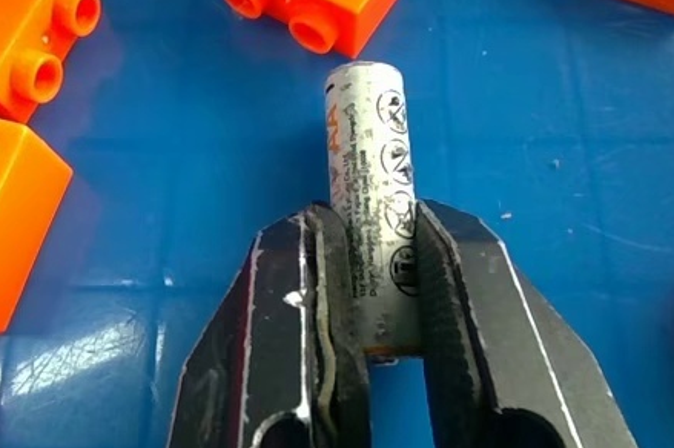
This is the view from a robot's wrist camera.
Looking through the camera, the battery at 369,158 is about 0.098 meters away.
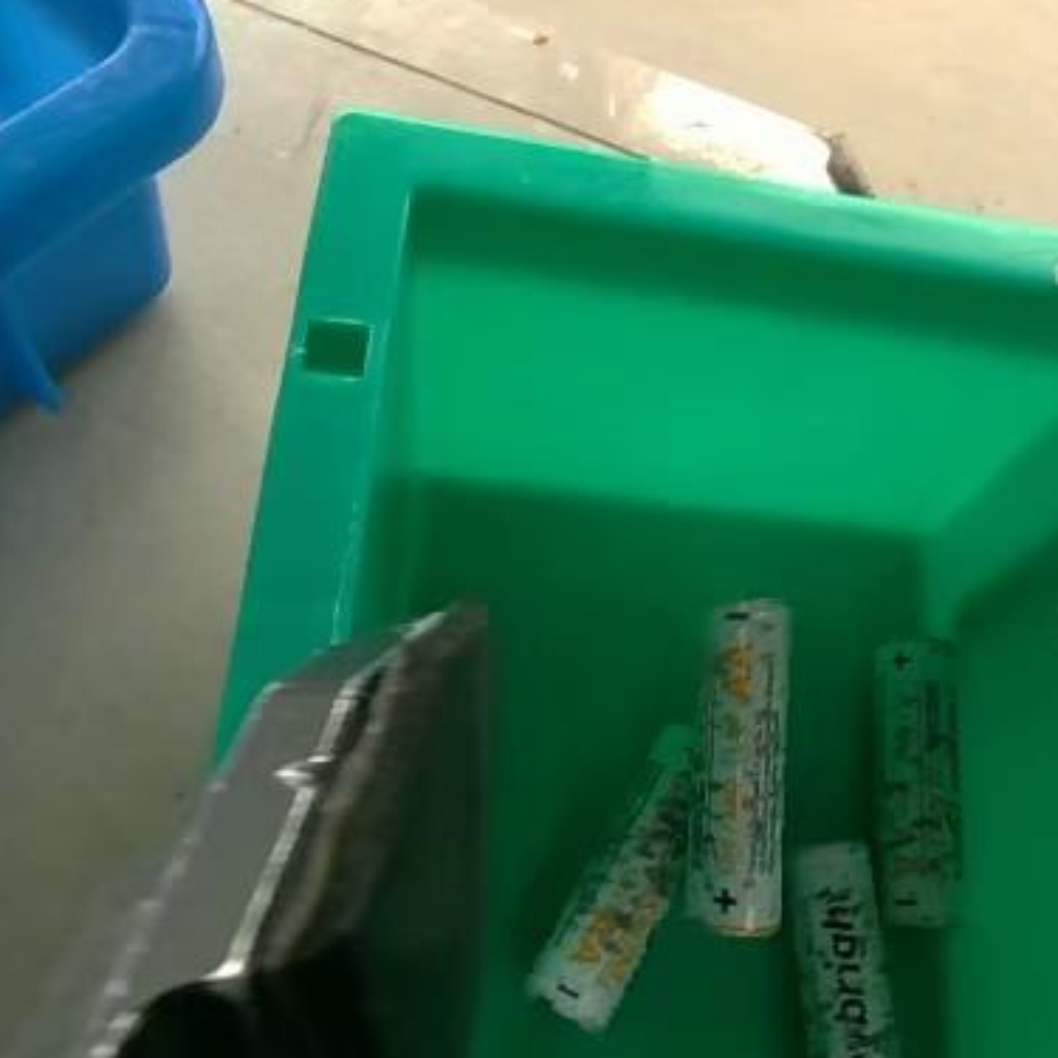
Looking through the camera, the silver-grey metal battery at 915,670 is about 0.203 meters away.
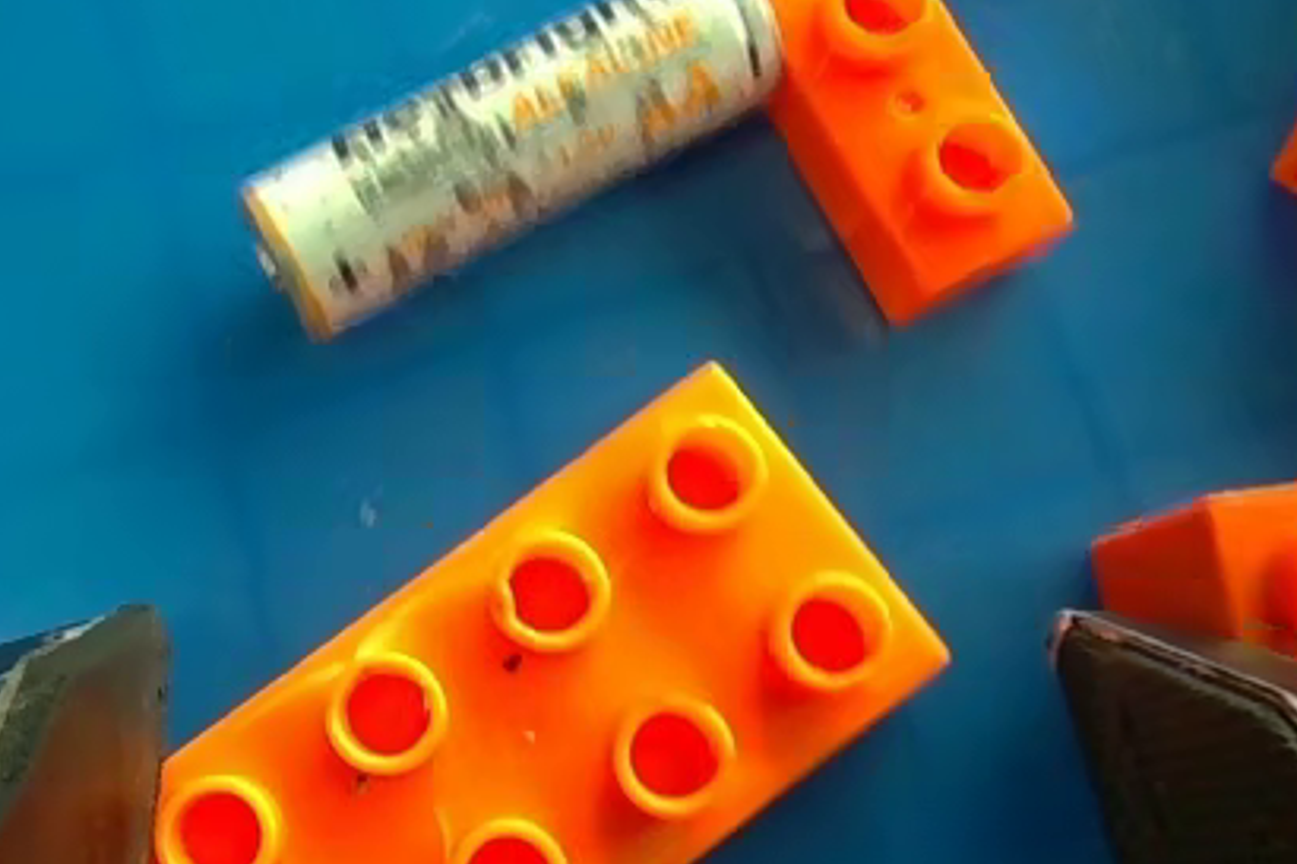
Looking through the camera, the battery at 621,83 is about 0.104 meters away.
